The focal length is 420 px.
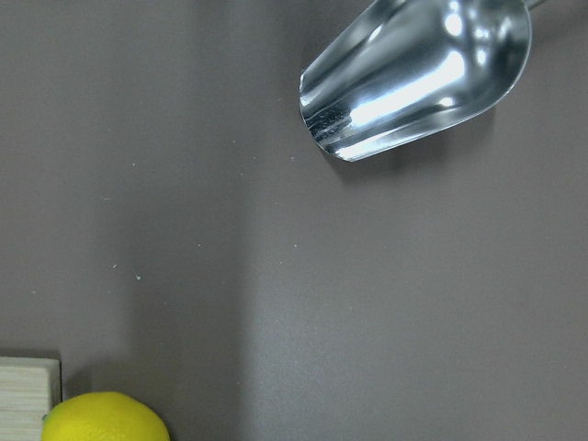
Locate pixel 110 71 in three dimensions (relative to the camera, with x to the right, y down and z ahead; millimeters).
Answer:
(-134, -108, 308)

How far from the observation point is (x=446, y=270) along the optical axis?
31.3 cm

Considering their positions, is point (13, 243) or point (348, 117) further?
point (13, 243)

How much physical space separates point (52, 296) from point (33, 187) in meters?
0.08

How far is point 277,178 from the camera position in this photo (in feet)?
1.02

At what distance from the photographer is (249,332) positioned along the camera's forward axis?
0.32m

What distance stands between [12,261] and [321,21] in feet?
0.95

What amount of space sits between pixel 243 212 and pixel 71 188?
0.422 ft

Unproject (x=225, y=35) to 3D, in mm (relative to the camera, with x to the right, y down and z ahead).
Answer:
(-50, -132, 305)

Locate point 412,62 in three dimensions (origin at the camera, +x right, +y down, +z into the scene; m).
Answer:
(0.078, -0.104, 0.281)

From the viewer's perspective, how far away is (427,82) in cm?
28.2

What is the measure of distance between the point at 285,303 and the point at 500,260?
0.16 meters

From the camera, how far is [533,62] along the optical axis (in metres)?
0.30

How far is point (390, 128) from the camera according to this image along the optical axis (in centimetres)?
28.8

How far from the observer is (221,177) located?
31.2 centimetres

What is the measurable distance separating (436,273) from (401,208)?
55mm

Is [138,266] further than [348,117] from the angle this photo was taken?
Yes

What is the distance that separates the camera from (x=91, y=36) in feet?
1.01

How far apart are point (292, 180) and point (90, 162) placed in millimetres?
149

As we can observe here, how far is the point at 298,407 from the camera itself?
32.2 centimetres

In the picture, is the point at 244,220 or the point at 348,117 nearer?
the point at 348,117
